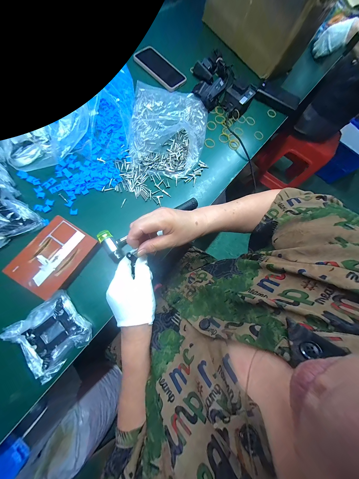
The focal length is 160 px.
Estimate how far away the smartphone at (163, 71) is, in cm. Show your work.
Edge pixels: (138, 50), (179, 87)
Physical span across the line of sight ≈ 17.5 cm
Span in pixels = √((179 − 138)² + (87 − 50)²) = 55 px
Distance = focal length × physical span / span in pixels = 160 × 17.5 / 55 = 50.9 cm
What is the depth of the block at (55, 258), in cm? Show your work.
Edge pixels: (82, 230), (25, 288)
Physical span across the line of sight ≈ 16.2 cm
Span in pixels = √((82 − 25)² + (288 − 230)²) = 81 px
Distance = focal length × physical span / span in pixels = 160 × 16.2 / 81 = 32.0 cm
